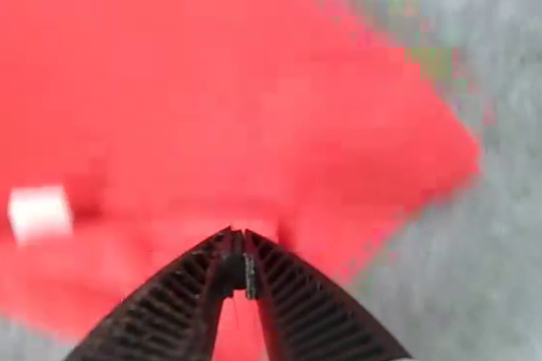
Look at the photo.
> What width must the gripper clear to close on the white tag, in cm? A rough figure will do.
A grasp on the white tag requires a jaw opening of about 2 cm.
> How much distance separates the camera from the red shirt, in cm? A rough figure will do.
Relative to the camera, the red shirt sits at a depth of 16 cm.
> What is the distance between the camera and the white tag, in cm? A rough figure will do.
In this image, the depth of the white tag is roughly 17 cm.
